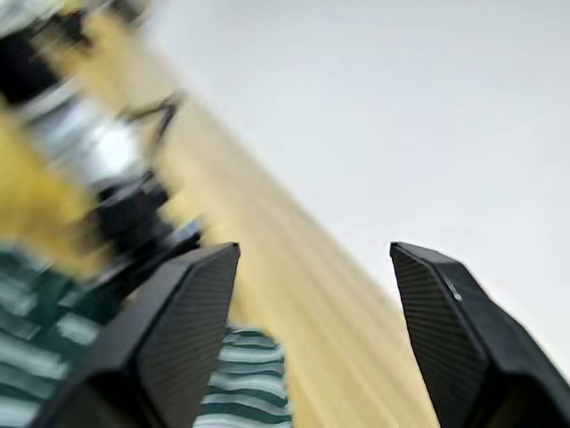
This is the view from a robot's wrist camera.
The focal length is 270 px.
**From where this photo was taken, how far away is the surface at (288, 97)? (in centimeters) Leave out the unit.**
79.9

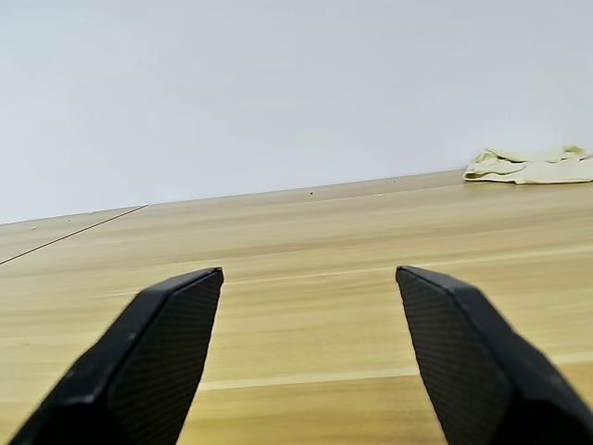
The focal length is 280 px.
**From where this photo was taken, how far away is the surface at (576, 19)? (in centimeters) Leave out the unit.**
46.1

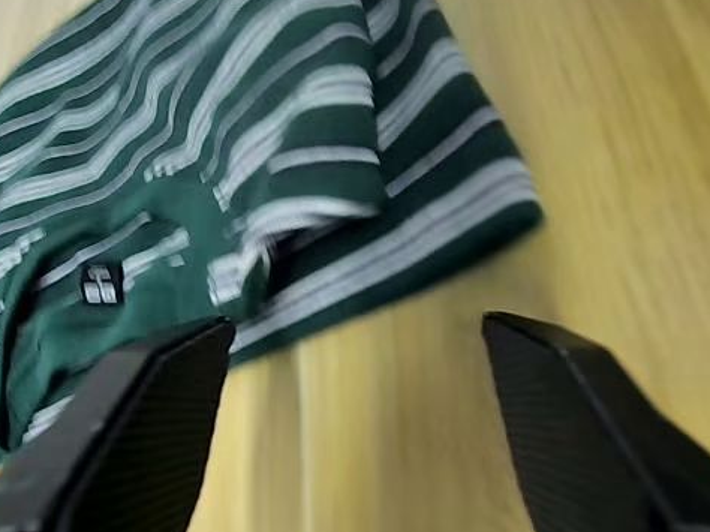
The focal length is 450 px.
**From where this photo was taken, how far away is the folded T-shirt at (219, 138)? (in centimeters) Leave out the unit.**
16.4

